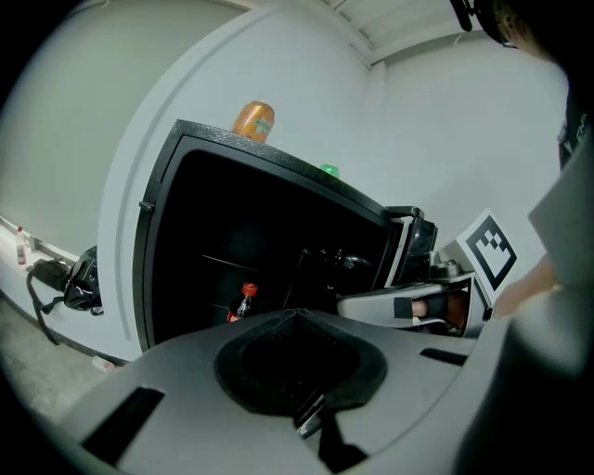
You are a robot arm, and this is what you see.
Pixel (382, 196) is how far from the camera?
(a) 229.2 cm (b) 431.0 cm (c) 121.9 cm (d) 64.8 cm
d
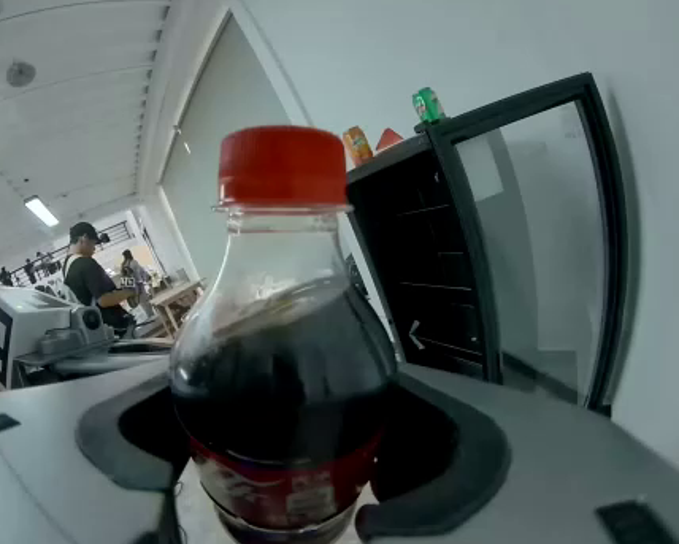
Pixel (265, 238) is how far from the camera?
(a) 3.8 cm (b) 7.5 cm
b
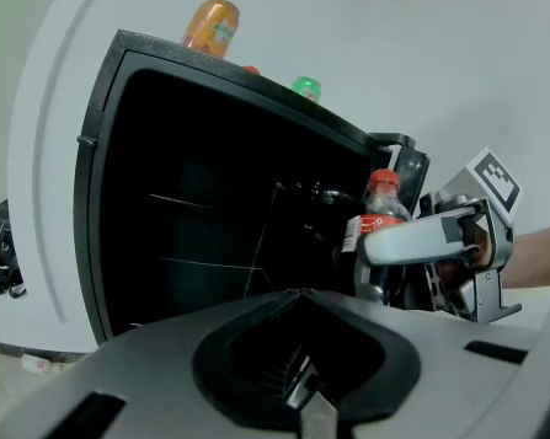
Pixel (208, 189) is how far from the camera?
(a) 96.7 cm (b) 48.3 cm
b
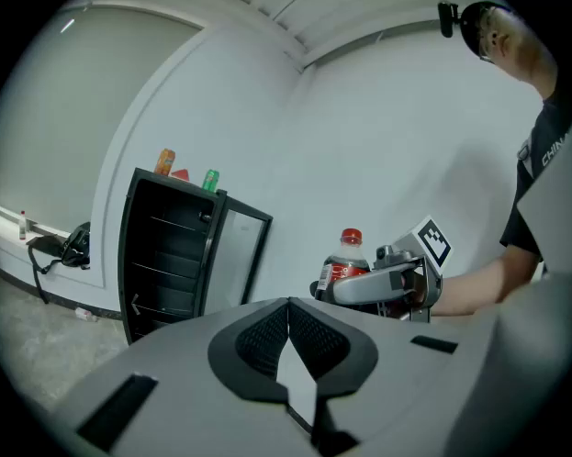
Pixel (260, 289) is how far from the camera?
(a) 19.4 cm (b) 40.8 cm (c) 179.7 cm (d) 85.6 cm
d
